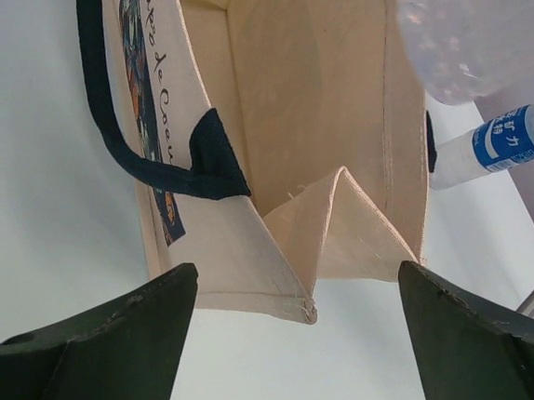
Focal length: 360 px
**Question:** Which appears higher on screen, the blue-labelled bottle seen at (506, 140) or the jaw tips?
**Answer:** The blue-labelled bottle seen at (506, 140) is higher in the image.

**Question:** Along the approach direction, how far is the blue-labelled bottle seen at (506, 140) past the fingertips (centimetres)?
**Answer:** Still 26.3 centimetres.

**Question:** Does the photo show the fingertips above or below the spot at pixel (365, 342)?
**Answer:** In the photo, the fingertips are above the spot at pixel (365, 342).

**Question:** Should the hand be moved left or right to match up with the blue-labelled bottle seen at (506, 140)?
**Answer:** That's right.

